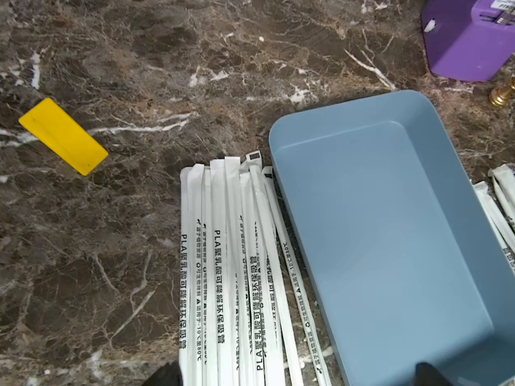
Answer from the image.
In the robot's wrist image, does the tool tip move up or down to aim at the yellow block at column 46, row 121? up
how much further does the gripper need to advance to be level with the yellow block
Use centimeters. 17.4
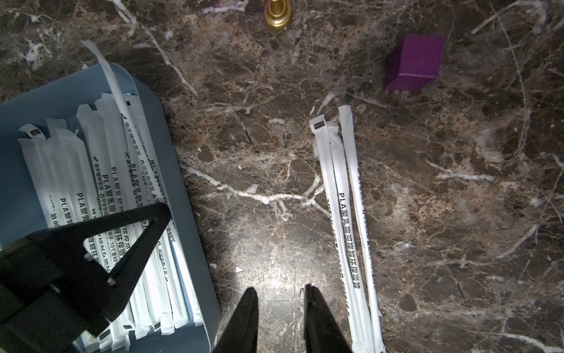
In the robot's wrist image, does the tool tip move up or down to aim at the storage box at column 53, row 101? up
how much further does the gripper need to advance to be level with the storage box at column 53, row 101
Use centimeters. 13.6
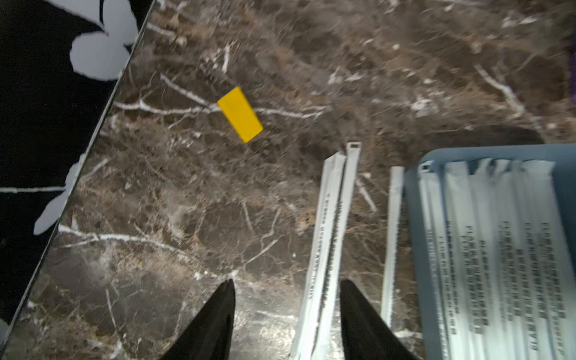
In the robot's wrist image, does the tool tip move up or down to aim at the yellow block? up
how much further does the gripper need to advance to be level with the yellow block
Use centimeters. 18.1
